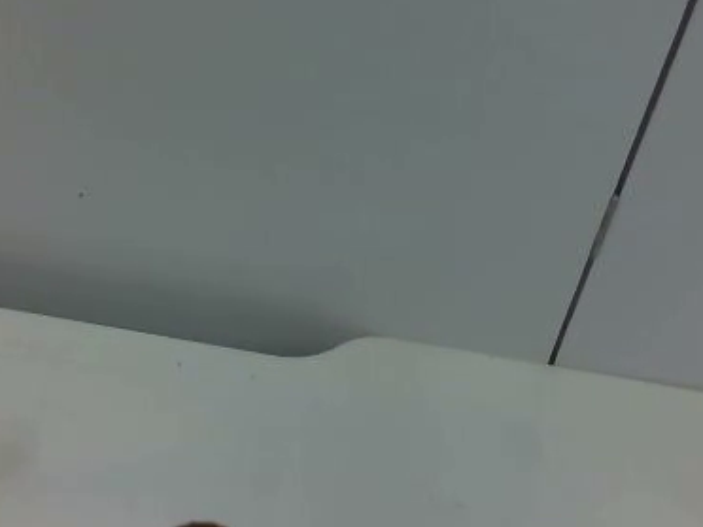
depth reading for the grey partition wall @ 290,72 (cm): 58.2
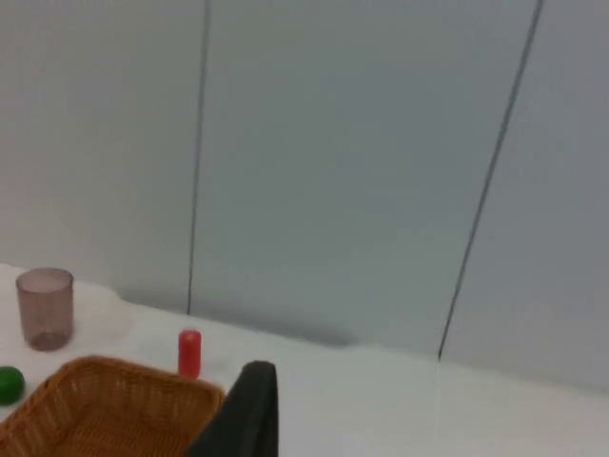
depth reading for the spot at 156,132 (cm): 82.5
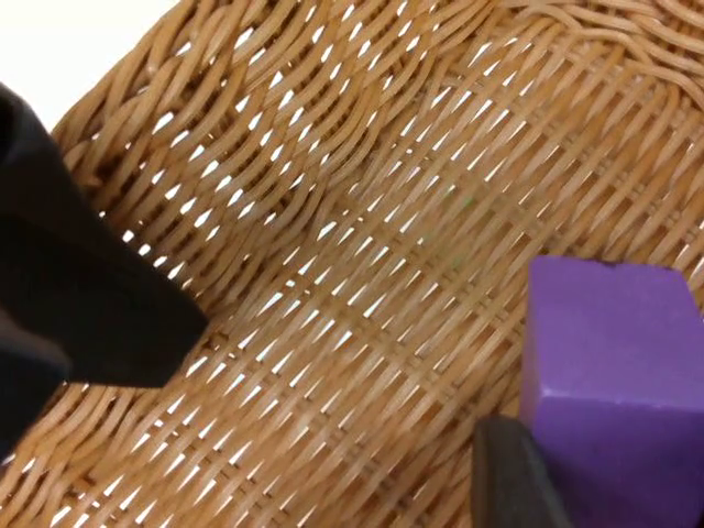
depth reading for the spot at 140,336 (cm): 15.7
